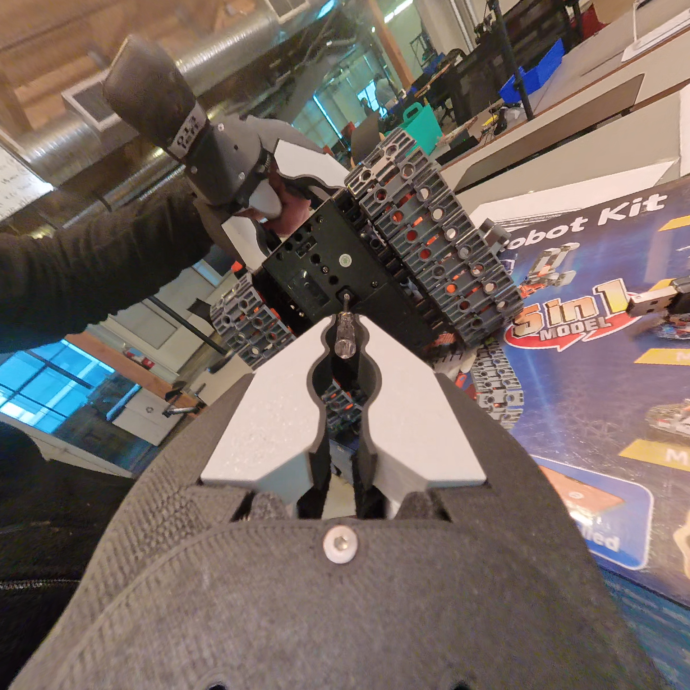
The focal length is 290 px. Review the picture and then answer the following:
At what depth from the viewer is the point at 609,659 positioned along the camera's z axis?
39 millimetres

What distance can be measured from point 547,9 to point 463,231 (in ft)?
12.503

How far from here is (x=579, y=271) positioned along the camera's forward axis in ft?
0.563

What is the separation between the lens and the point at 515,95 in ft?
5.410

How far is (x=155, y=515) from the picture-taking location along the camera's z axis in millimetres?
57

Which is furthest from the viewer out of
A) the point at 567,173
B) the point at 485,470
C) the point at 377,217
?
the point at 567,173

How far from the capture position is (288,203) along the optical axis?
0.285 m

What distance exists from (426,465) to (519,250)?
0.219m

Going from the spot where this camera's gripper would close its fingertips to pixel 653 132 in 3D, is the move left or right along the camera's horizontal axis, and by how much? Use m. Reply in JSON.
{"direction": "right", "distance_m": 0.317}

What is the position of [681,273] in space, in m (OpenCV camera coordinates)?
(0.155, -0.033, 0.134)

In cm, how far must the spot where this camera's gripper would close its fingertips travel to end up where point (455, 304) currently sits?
6.4

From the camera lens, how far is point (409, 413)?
0.080m

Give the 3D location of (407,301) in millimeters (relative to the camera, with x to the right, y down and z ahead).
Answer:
(37, -26, 173)

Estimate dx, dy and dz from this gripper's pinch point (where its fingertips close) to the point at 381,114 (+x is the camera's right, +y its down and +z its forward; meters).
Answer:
(0.598, -3.734, 4.555)

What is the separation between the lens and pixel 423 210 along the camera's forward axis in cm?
14.8

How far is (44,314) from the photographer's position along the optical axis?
339mm

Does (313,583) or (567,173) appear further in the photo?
(567,173)

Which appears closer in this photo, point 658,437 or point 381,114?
point 658,437

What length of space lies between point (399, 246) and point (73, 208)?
6056 mm

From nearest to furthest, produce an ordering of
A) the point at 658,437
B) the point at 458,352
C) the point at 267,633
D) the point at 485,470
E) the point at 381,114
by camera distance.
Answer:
the point at 267,633 → the point at 485,470 → the point at 658,437 → the point at 458,352 → the point at 381,114

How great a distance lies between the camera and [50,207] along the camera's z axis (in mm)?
3972

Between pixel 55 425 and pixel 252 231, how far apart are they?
572.3 centimetres

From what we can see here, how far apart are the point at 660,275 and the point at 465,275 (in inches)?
3.48

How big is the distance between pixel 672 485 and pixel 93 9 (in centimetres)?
387.2

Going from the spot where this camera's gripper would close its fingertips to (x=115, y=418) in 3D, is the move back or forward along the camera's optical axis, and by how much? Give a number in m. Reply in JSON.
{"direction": "forward", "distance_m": 3.835}

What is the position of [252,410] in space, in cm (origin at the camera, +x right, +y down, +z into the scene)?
(-2.5, 1.8, 8.0)

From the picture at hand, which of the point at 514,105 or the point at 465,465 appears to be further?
the point at 514,105
